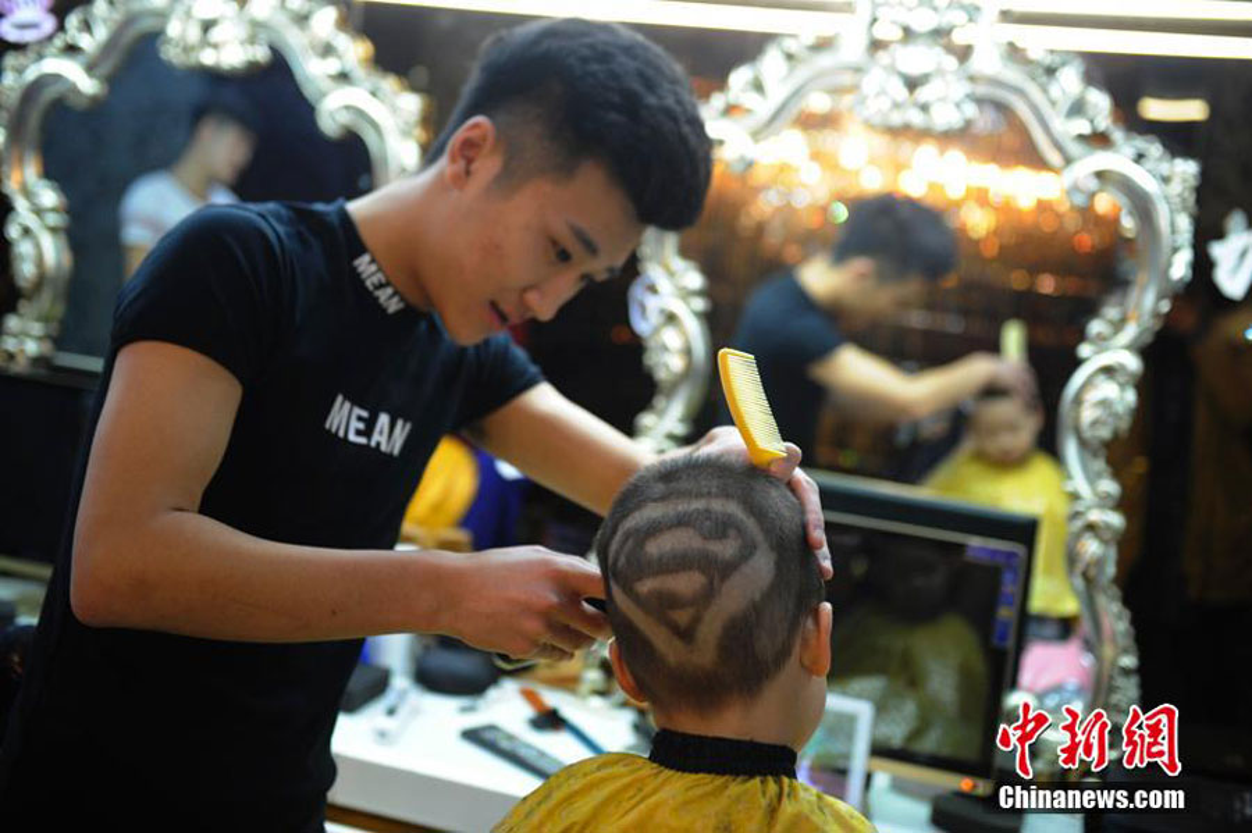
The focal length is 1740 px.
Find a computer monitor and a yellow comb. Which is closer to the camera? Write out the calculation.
Computer monitor: at (925, 622), depth ≈ 170.8 cm
Yellow comb: at (750, 406), depth ≈ 122.2 cm
Depths: 122.2 < 170.8
Closer: yellow comb
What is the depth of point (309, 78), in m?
1.909
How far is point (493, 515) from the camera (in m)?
1.909
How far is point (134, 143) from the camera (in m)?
1.990
